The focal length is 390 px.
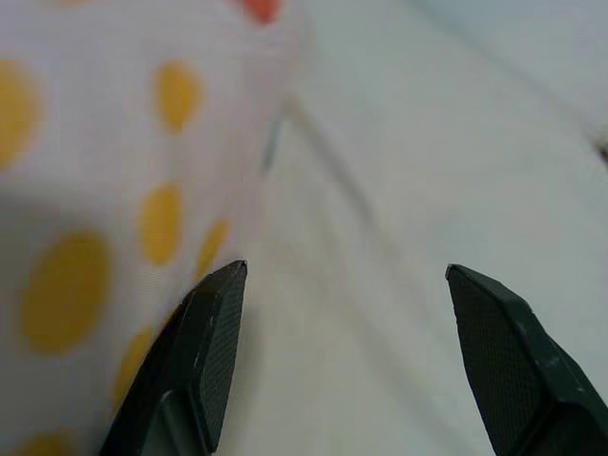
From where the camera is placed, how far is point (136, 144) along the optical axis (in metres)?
0.07

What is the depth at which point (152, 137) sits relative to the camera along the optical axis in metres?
0.08

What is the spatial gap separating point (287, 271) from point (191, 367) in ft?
0.51

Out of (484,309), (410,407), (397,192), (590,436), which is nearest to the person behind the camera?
(590,436)

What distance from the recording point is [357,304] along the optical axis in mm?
236

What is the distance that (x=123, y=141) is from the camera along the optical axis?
0.07m

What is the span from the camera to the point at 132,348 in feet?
0.21

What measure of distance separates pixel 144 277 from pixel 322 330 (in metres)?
0.16

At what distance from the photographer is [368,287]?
248 mm

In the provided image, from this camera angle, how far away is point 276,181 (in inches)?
10.19

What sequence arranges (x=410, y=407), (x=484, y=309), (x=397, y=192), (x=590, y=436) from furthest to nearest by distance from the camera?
(x=397, y=192) > (x=410, y=407) > (x=484, y=309) > (x=590, y=436)

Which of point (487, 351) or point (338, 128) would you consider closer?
point (487, 351)

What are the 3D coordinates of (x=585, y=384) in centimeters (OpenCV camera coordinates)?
(4.9, 2.7, 6.7)

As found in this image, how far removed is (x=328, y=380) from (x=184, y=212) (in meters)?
0.15

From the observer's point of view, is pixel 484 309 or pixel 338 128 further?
pixel 338 128

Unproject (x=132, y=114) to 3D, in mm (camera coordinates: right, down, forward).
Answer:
(-34, -22, 74)

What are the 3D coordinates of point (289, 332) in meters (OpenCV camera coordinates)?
(-0.007, 0.055, 0.204)

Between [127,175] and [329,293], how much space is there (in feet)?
0.57

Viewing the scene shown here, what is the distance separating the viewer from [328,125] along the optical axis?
0.32 metres

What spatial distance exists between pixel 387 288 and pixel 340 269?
0.04 metres

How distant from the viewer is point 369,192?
0.30 metres
